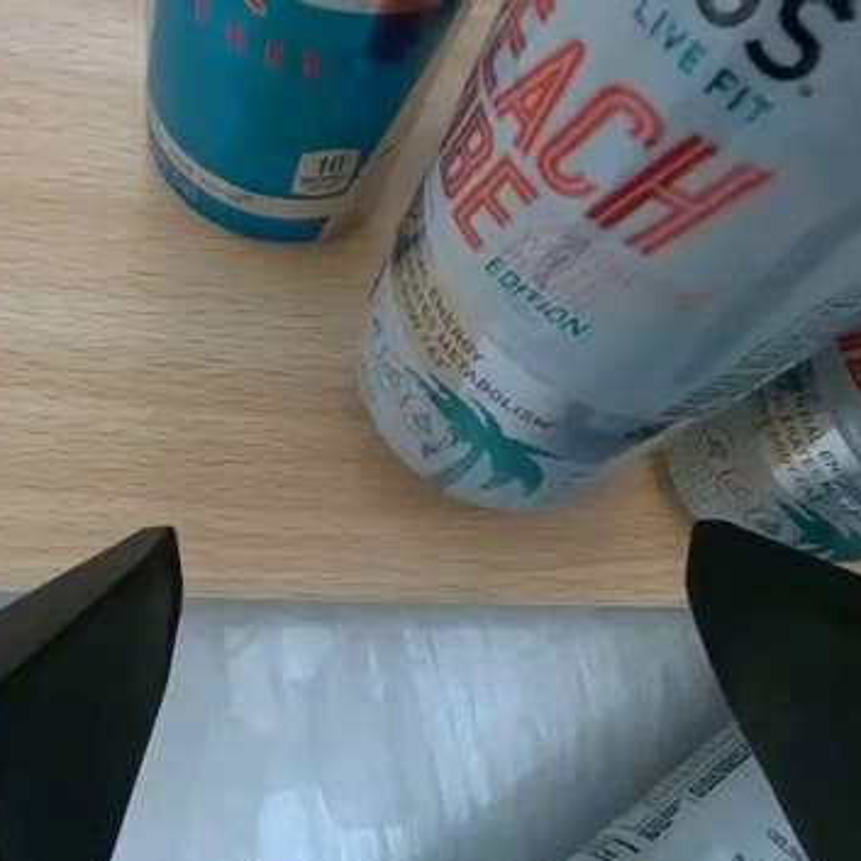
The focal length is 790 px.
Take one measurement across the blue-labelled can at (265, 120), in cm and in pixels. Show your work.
Actual span ~ 5.0 cm
Endpoints: (147, 120), (413, 120)
Span in the image = 413 - 147 = 266 px
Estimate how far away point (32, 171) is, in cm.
15.8
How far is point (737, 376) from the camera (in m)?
0.098
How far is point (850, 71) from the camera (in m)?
0.060
